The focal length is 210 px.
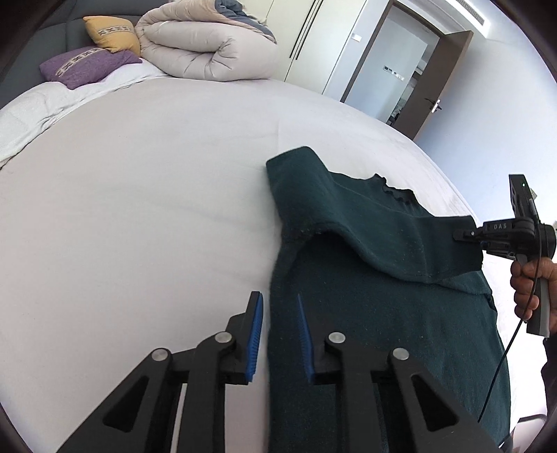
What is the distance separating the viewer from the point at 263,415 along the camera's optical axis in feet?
0.37

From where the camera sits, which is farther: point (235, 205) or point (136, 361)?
point (235, 205)

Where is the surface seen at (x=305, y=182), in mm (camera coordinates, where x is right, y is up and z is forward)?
(29, 66, 231)

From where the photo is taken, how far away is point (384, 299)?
0.659ft

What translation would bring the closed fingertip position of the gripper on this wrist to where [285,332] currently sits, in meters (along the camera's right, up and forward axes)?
(0.005, -0.035, 0.024)

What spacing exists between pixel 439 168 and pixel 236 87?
1.06 meters

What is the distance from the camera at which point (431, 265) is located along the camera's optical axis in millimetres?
248

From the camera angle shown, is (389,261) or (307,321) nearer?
(307,321)

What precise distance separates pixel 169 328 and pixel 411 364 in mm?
148

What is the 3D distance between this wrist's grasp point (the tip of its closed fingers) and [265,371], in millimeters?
61

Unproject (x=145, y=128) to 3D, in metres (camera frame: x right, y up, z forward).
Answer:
(-0.244, 0.206, 0.296)

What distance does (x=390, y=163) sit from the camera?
21.55 inches

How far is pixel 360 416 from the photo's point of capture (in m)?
0.04

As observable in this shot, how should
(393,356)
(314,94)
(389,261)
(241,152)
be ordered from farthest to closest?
(314,94), (241,152), (389,261), (393,356)

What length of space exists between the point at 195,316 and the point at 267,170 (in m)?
0.21

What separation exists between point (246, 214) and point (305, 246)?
0.239ft

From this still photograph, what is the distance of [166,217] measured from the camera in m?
0.19

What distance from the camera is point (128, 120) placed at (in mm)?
308

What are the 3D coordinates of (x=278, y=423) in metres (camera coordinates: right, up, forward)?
(-0.001, -0.125, 0.107)

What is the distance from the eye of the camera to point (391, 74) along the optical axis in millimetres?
2335

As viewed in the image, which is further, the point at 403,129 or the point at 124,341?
the point at 403,129

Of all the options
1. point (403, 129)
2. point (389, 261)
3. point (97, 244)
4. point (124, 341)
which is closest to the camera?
point (124, 341)

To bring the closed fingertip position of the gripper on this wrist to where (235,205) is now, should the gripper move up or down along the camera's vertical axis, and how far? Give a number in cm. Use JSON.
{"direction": "up", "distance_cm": 7.4}

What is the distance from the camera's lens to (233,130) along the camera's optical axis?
364 millimetres

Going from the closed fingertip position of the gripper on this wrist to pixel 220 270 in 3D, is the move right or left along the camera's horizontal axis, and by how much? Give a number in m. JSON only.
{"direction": "left", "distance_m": 0.050}

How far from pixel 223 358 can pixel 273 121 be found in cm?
51.6

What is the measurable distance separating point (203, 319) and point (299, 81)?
2.28 metres
